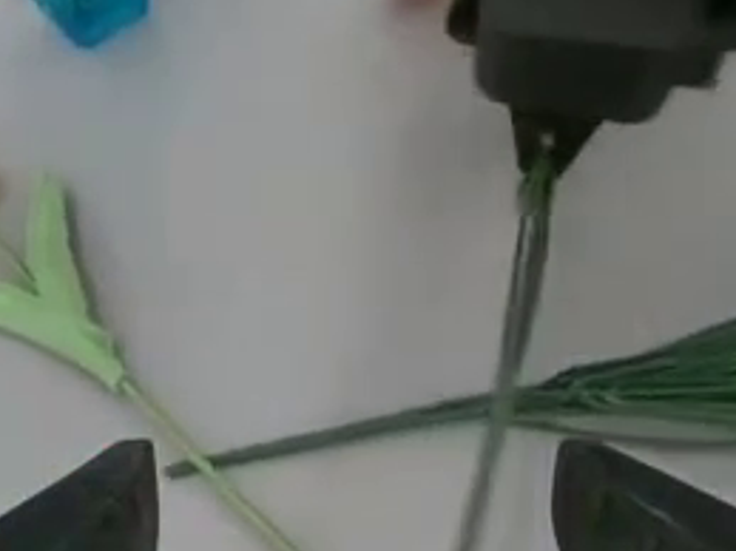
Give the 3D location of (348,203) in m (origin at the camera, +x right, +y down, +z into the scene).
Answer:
(-0.009, -0.029, 0.374)

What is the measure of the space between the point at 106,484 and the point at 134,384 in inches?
9.66

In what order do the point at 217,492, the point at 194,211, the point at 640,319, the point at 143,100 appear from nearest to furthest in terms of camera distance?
the point at 217,492 → the point at 640,319 → the point at 194,211 → the point at 143,100

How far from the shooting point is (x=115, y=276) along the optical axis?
14.15 inches

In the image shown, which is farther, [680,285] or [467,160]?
[467,160]

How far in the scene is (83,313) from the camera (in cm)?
33.9

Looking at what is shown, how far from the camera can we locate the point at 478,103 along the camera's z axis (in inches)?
15.85

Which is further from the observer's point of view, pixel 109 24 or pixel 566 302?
pixel 109 24

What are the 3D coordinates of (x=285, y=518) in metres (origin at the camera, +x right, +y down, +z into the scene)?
(-0.027, 0.079, 0.295)

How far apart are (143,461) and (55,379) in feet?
0.83

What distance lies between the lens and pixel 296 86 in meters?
0.42

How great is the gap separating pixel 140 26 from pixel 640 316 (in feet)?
0.90

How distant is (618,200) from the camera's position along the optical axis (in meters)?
0.37

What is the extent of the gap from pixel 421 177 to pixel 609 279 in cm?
8.5

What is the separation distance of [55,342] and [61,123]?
0.13 meters

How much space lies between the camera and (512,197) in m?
0.37

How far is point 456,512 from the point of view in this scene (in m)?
0.29

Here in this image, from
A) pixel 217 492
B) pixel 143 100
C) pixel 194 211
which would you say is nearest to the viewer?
pixel 217 492

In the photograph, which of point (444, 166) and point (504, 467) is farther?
point (444, 166)

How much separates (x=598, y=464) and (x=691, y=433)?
223 millimetres

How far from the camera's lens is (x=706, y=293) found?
1.112 feet

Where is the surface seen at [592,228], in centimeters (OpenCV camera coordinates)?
(8.3, -1.7, 35.9)

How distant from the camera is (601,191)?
370mm
